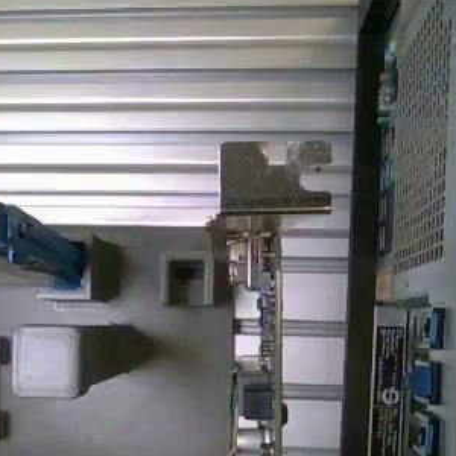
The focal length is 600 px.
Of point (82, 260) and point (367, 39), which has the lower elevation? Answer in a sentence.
The one that's lower is point (367, 39).
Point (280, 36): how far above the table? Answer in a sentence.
Point (280, 36) is 0 mm above the table.
